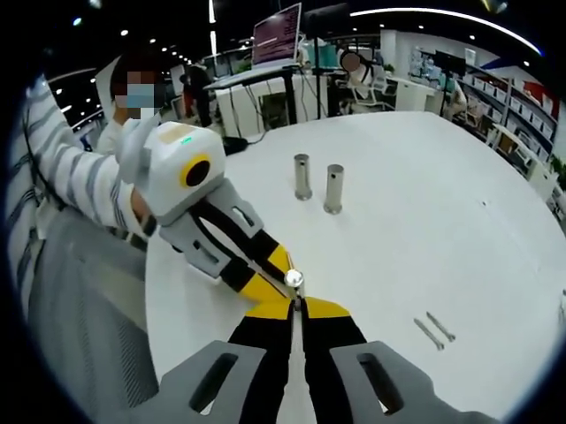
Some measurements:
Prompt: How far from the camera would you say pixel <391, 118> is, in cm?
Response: ~52.1 cm.

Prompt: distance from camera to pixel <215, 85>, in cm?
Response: ~45.8 cm.

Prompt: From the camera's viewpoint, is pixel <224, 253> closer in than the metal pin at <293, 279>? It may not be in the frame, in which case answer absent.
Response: Nope.

